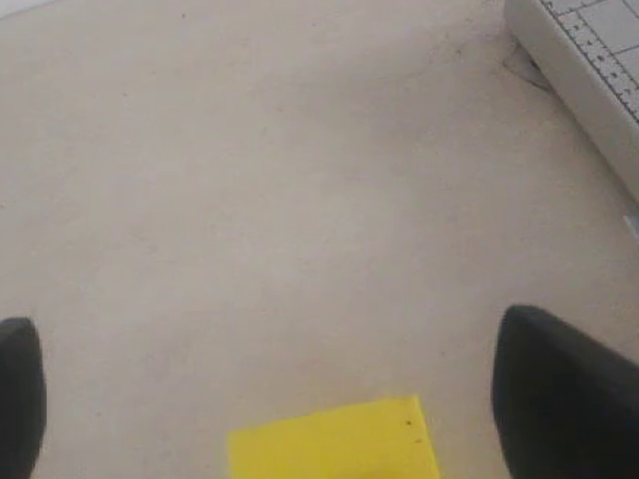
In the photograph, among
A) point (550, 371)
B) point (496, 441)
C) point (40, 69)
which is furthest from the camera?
point (40, 69)

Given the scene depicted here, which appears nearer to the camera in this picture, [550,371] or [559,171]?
[550,371]

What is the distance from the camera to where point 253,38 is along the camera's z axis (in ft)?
1.348

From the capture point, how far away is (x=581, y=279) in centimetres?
30.1

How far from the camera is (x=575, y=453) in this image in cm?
10.0

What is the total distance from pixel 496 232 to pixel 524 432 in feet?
0.692

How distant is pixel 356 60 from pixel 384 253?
12.4cm

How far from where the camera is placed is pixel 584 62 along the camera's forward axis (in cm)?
31.3

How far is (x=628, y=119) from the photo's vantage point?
294 millimetres

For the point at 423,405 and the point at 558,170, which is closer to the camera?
the point at 423,405

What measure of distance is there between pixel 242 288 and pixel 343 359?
57 mm

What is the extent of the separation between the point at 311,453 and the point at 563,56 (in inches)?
8.24

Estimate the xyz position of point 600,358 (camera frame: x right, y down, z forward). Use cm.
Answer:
(3.7, 1.6, 10.1)

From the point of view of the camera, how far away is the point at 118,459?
0.288m

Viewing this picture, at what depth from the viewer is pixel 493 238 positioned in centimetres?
31.7

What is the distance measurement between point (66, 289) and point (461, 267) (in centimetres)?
18.2

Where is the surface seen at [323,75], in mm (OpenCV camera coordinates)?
(2, -89, 387)

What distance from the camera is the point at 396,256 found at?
319mm

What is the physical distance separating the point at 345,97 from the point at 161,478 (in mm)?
205

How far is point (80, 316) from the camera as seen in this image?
1.070ft

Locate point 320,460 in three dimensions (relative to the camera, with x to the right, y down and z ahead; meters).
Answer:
(0.000, 0.065, 0.218)

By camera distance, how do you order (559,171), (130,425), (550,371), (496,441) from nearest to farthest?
(550,371) < (496,441) < (130,425) < (559,171)

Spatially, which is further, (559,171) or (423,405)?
(559,171)
